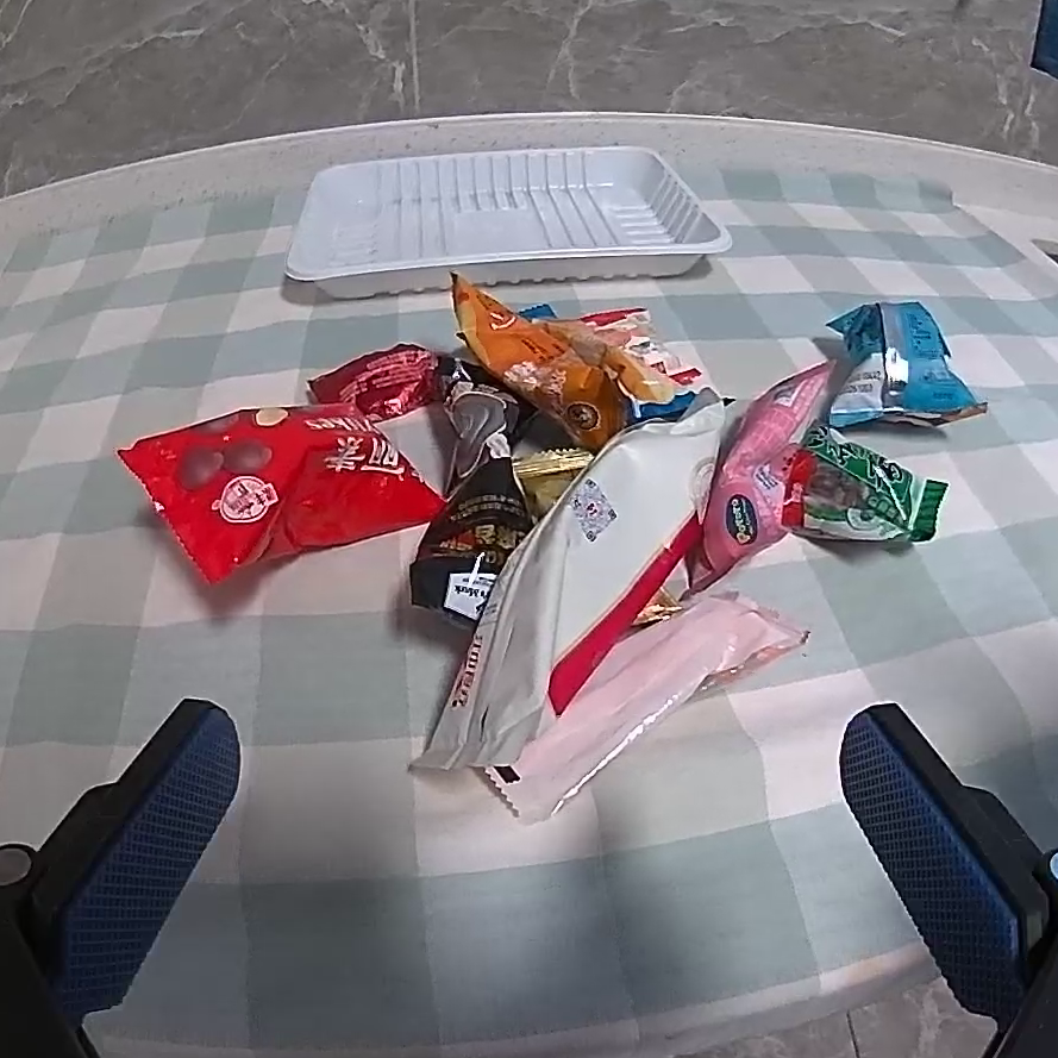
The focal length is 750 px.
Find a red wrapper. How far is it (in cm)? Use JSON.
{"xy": [273, 482], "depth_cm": 24.2}
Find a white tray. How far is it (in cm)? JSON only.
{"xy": [392, 224], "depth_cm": 52.1}
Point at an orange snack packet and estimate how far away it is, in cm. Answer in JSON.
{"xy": [537, 363], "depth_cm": 31.2}
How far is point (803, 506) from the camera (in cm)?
29.5
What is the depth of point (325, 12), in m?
0.47
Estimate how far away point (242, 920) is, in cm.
18.3
